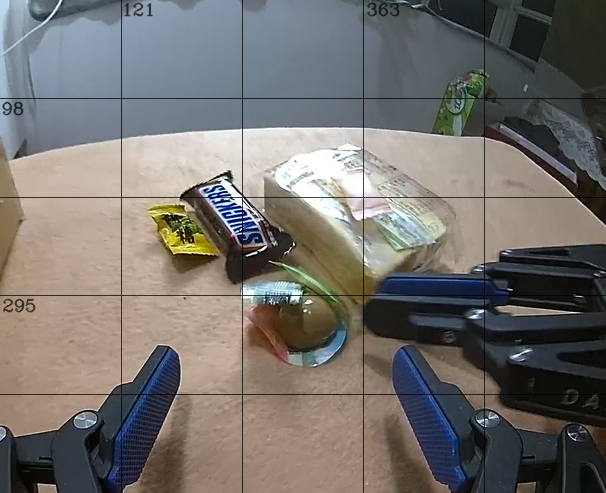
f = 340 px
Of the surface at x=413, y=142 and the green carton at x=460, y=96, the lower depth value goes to the surface at x=413, y=142.
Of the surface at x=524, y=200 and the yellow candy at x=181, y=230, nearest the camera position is the yellow candy at x=181, y=230.
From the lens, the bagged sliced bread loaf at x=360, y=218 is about 18.3 cm away.
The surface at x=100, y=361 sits 12.7 cm from the camera.
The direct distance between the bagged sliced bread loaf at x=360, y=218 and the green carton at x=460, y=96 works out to 92.7 cm.
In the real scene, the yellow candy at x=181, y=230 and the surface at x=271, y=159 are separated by 12.8 cm, point to point.
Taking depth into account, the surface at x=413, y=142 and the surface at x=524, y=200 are 15.4 cm apart.
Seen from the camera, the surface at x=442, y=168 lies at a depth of 35.2 cm.
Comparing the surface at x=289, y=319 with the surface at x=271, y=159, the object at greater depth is the surface at x=271, y=159.
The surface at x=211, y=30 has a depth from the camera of 56.9 cm.
